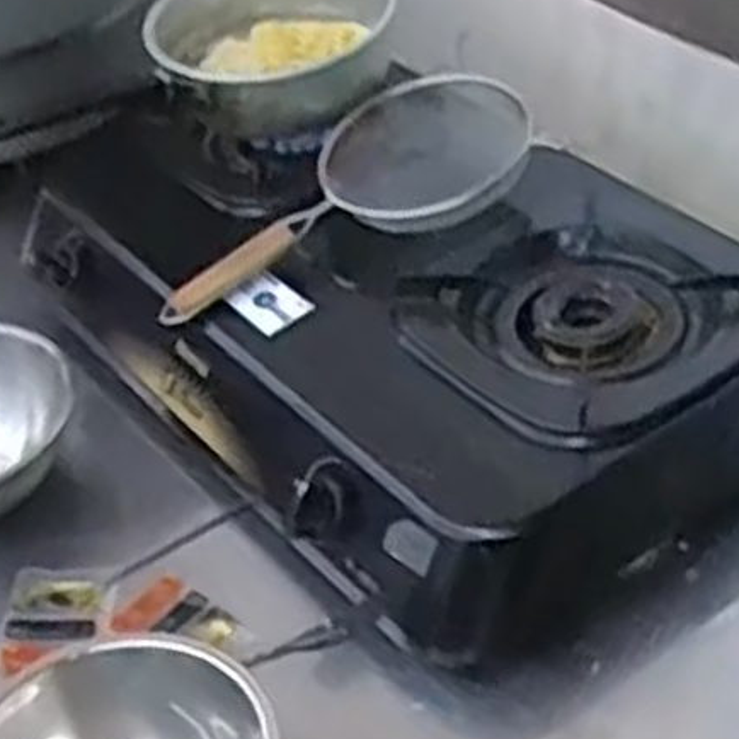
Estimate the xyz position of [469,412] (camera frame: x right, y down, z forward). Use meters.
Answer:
(0.063, 0.028, 0.861)

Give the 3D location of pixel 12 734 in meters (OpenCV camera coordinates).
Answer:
(-0.189, 0.194, 0.722)

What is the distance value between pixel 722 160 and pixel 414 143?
0.403m

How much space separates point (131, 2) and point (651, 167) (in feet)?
1.781

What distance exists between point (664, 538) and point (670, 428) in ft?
0.234

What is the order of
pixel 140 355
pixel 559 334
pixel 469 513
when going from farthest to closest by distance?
pixel 140 355
pixel 559 334
pixel 469 513

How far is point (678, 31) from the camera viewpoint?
1.320 metres

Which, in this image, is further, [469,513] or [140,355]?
[140,355]

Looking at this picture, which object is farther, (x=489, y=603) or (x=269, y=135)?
(x=269, y=135)

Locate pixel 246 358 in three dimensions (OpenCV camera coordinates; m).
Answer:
(-0.085, -0.007, 0.943)

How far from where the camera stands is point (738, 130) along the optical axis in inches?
51.51

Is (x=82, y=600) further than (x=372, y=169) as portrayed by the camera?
No

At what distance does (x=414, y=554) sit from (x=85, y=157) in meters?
0.733

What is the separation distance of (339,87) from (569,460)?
1.293 ft

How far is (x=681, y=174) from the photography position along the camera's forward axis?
138.6cm

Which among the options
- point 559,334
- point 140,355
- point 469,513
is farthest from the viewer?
point 140,355

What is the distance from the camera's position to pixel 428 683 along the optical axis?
85.1cm

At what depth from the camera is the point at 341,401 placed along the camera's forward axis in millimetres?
886

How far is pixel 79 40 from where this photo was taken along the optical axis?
1276mm

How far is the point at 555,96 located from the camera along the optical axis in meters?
1.522

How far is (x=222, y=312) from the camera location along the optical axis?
3.173 ft

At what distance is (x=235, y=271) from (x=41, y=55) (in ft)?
1.396

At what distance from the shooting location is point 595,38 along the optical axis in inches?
55.99
